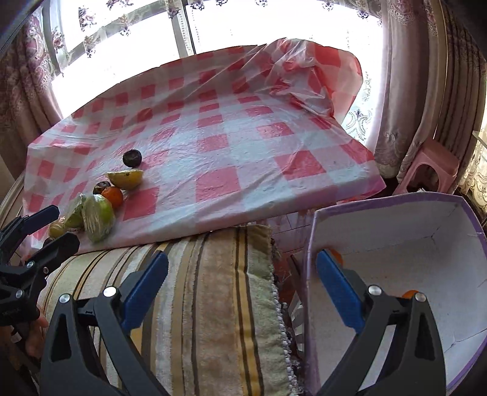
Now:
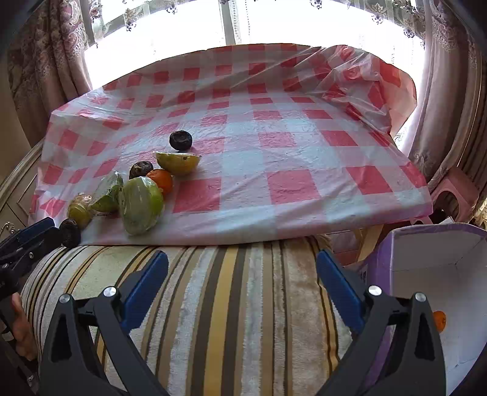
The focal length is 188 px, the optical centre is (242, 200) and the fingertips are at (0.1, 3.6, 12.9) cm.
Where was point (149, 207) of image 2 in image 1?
[100, 218]
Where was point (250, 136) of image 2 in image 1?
[190, 144]
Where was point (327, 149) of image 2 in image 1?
[258, 143]
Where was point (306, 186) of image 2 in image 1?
[229, 181]
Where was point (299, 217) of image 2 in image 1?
[218, 210]
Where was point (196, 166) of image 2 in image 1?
[141, 179]
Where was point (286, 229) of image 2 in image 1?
[204, 222]
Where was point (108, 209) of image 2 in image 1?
[78, 224]
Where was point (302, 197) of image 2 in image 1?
[223, 192]
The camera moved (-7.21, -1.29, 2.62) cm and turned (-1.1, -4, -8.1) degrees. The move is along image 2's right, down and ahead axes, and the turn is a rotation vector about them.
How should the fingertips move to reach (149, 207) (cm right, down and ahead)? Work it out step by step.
Match in image 1: (100, 218)
Lens distortion: too large to triangulate
Depth: about 17.2 cm
Right of the camera: about -9.3 cm
Down from the camera: about 0.7 cm
From the fingertips = (right, down, depth) - fingertips = (-9.3, 0.7, 17.2) - (0.1, 3.6, 12.9) = (-9.4, -2.9, 4.3) cm
Between the fingers? no
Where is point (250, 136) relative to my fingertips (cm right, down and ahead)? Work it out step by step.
Match in image 1: (190, 144)
Lens distortion: too large to triangulate
Depth: about 30.7 cm
Right of the camera: about 1.4 cm
Down from the camera: about -10.8 cm
From the fingertips = (right, down, depth) - fingertips = (1.4, -10.8, 30.7) - (0.1, 3.6, 12.9) = (1.3, -14.4, 17.8) cm
Between the fingers? no
